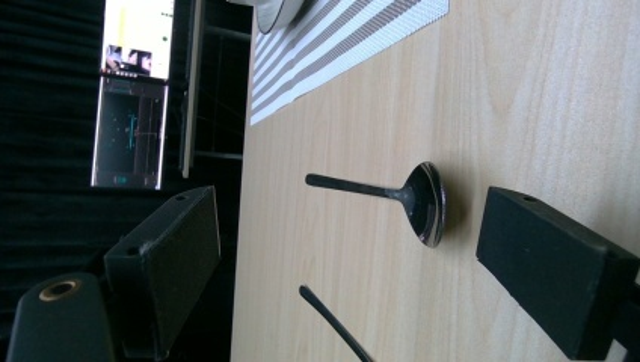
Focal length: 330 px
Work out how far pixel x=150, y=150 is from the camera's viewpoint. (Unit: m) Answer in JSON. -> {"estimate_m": 1.94}
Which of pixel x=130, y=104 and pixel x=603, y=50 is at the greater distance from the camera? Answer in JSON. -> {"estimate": "pixel x=130, y=104"}
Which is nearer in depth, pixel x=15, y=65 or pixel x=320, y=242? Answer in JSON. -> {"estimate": "pixel x=320, y=242"}
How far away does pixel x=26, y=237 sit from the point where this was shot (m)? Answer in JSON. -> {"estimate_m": 1.87}
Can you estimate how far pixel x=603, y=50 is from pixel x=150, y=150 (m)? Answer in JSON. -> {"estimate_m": 2.15}
